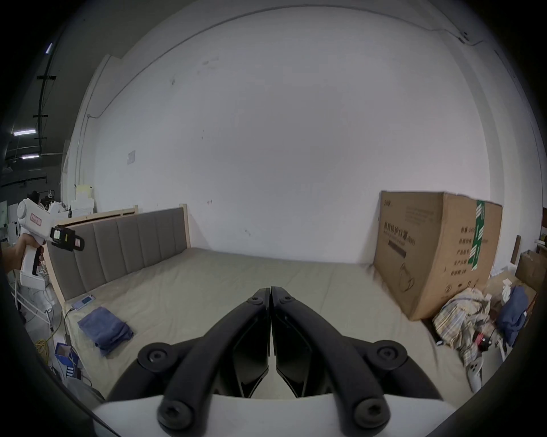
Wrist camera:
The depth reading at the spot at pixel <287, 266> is 988 mm.
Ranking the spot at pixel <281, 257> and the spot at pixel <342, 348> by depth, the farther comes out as the spot at pixel <281, 257>.
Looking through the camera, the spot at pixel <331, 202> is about 1001 mm away.
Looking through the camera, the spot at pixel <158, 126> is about 1267 mm away.
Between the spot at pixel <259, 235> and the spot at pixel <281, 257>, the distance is 220 mm.
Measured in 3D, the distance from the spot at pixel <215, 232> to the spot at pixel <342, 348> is 1301 mm.
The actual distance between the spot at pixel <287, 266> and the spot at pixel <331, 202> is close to 494 mm.
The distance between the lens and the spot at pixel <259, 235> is 1157 mm.
